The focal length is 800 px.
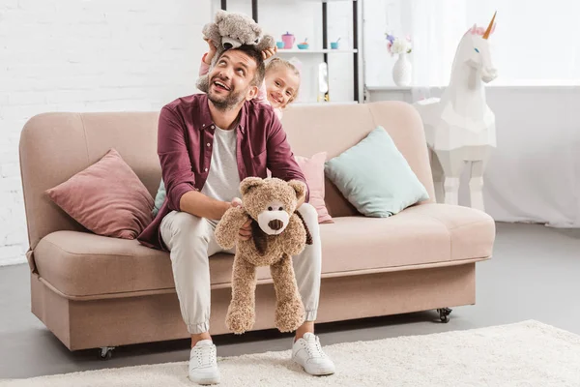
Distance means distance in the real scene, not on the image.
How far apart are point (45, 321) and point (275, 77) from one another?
4.18 ft

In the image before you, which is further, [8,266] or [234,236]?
[8,266]

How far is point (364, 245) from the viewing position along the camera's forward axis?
2859mm

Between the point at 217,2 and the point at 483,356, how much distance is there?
337 centimetres

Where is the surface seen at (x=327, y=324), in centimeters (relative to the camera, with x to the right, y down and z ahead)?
(14, 51, 311)

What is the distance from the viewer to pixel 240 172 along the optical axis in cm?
269

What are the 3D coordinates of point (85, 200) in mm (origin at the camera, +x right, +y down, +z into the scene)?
(-728, 26, 2865)

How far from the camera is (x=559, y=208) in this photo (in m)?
5.15

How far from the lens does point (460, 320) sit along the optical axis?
123 inches

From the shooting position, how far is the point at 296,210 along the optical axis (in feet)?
8.32

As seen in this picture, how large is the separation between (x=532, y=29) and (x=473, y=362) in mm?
3132

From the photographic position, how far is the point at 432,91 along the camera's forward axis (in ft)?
18.6

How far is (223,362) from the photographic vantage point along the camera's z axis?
260cm

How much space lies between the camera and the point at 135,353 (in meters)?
2.76

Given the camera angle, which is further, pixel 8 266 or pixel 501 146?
pixel 501 146

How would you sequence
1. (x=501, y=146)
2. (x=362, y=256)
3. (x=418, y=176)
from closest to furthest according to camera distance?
(x=362, y=256) → (x=418, y=176) → (x=501, y=146)

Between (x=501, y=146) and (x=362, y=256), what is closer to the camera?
(x=362, y=256)

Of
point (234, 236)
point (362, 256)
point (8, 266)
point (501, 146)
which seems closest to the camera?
point (234, 236)

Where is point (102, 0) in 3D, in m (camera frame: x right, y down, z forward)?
(-1.10, -1.14, 4.74)

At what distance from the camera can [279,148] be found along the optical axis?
2760 millimetres

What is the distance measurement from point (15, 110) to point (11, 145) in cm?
20

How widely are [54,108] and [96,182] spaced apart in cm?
191

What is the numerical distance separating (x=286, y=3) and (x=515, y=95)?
169 centimetres
